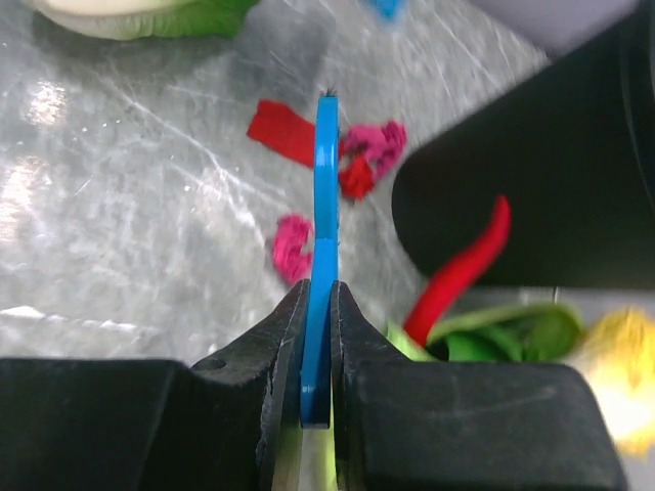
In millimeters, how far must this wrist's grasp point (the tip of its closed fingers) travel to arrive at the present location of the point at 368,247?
290

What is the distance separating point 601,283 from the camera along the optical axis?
29.1 centimetres

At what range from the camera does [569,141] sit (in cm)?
25.1

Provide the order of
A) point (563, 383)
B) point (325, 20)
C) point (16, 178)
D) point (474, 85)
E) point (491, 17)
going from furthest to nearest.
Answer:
point (491, 17) > point (474, 85) > point (325, 20) > point (16, 178) > point (563, 383)

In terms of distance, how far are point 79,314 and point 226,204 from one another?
147mm

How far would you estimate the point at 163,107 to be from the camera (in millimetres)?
355

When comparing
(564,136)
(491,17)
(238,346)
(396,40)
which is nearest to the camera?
(238,346)

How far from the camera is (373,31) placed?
0.481m

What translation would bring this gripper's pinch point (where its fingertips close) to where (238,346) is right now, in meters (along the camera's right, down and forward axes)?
(-0.015, 0.004, -0.063)

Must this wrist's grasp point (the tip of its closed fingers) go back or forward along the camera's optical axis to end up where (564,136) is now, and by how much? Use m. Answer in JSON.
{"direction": "forward", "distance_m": 0.105}

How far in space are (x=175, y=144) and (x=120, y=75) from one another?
0.072 m

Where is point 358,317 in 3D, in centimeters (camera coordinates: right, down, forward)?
(0.6, 1.9, 10.4)

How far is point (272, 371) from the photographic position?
0.071m

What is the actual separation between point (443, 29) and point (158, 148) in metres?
0.412

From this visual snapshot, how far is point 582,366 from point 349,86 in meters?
0.373

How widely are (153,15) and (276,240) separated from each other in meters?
0.205

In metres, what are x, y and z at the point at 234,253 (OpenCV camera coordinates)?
(-0.091, 0.009, 0.367)

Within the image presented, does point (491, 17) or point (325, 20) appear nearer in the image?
point (325, 20)

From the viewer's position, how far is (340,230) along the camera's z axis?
0.429 metres

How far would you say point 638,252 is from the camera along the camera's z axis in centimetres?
24.2

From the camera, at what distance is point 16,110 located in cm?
30.4

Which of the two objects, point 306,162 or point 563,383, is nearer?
point 563,383

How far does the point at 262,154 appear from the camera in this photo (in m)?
0.393

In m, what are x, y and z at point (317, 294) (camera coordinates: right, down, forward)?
(-0.006, 0.017, 0.133)

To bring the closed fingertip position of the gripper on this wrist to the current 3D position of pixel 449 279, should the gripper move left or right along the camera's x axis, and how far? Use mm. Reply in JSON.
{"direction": "right", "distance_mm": 89}

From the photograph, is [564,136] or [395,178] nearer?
[564,136]

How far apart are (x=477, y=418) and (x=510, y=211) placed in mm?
299
